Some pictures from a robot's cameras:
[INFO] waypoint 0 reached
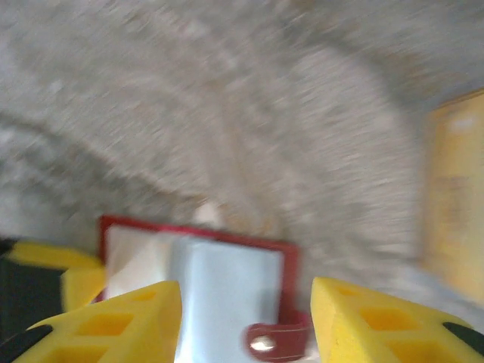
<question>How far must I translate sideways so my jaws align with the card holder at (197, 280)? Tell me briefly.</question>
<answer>Estimate: 0.032 m left.</answer>
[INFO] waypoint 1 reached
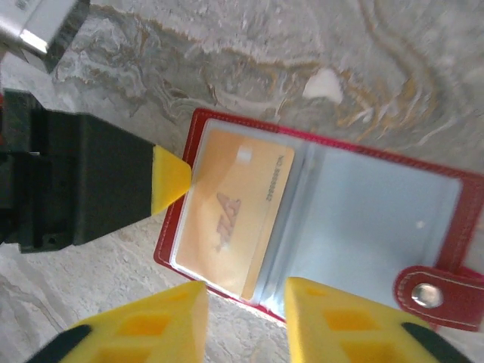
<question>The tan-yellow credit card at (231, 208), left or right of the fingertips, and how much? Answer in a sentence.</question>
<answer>That's 0.008 m left.</answer>
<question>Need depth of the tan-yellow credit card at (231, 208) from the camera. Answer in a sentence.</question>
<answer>The depth is 0.167 m.</answer>
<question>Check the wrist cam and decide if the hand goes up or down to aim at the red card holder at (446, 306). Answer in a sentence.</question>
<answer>Go down.</answer>
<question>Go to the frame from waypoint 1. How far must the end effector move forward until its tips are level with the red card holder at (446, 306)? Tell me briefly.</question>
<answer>Looks like 0.017 m.</answer>
